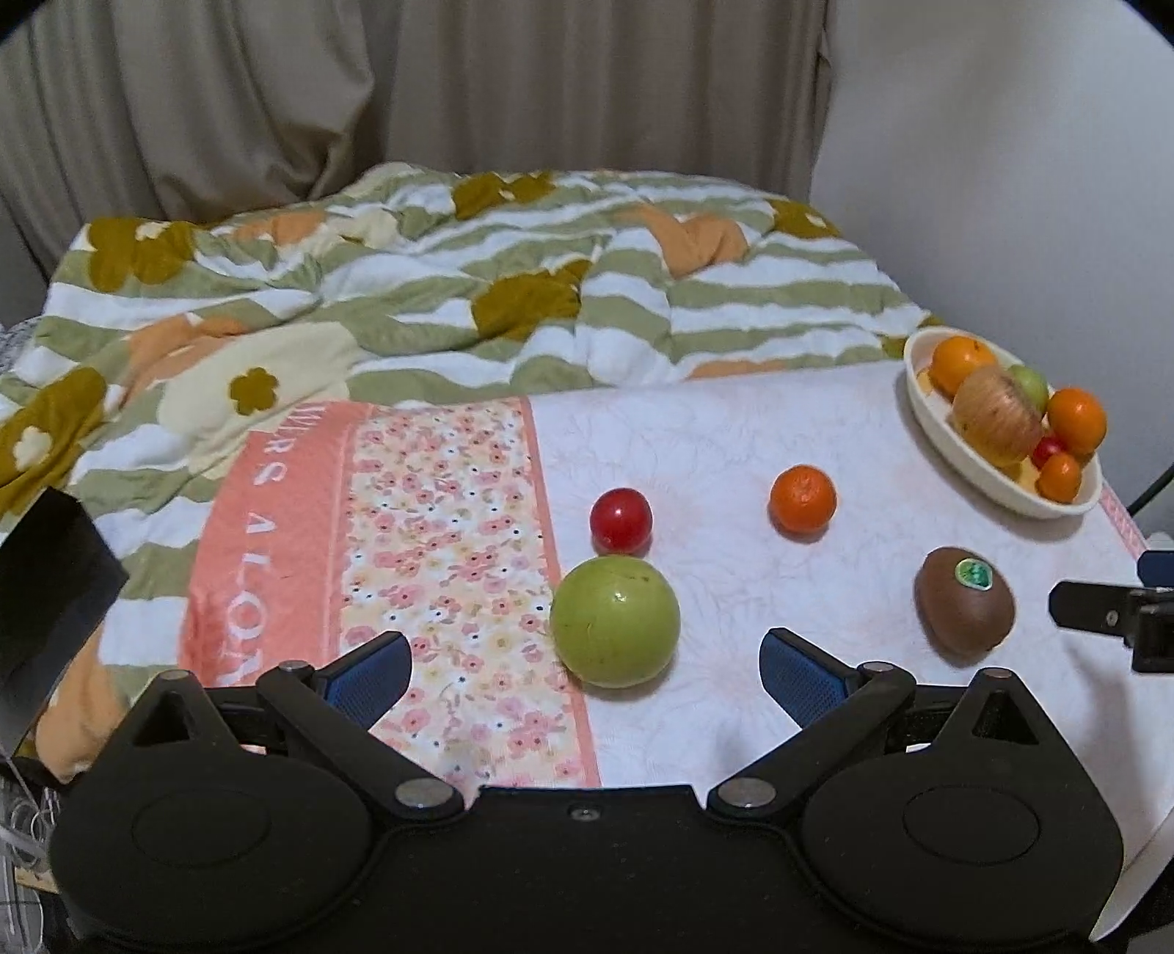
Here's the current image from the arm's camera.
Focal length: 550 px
Operator: Measured horizontally, which is nearer the left border of the photo: the red fruit at <621, 514> or the kiwi? Answer in JSON.
Robot: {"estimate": "the red fruit"}
Operator: If a scanner read the photo column by column starting from the left, which would it reach first: the kiwi or the green fruit at <613, 610>? Answer in JSON.
Robot: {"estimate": "the green fruit"}
